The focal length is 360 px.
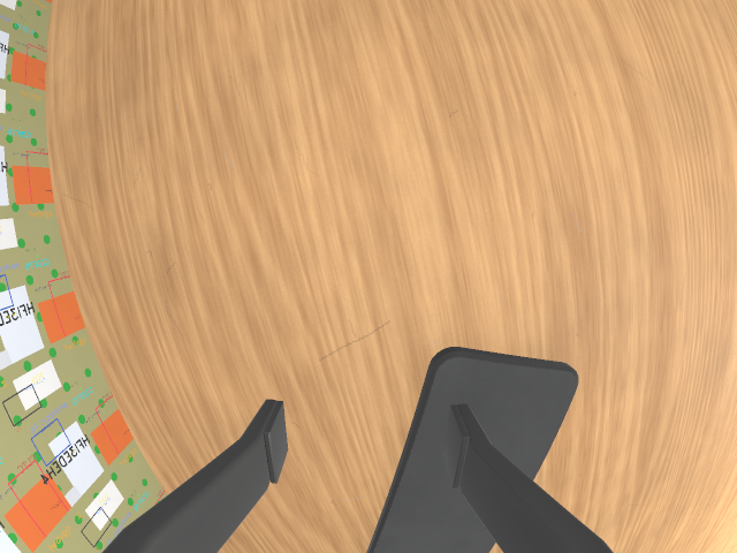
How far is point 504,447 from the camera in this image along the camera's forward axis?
14.2 centimetres

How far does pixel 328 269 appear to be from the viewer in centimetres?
13.5

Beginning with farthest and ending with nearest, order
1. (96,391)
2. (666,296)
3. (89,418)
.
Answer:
(96,391), (89,418), (666,296)

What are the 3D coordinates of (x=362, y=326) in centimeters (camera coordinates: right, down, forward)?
(-0.2, 2.0, 13.9)

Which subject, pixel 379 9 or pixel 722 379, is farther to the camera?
pixel 722 379

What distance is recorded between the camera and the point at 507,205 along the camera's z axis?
13.1 centimetres

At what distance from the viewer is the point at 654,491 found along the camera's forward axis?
6.52 inches

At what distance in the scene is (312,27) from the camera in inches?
4.61

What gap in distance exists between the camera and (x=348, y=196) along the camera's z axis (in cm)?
13.0

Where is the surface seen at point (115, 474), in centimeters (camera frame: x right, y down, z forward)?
(-38.1, 29.8, 38.4)

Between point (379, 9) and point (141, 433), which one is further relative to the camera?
point (141, 433)

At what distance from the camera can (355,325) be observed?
5.48 inches

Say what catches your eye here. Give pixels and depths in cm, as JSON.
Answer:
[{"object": "phone", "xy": [510, 419], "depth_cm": 13.9}]

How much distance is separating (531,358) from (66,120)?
24.9 cm

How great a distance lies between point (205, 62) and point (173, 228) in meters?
0.071

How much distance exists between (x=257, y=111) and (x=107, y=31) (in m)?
0.104

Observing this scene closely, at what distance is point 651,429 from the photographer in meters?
0.154

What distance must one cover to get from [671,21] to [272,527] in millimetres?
366
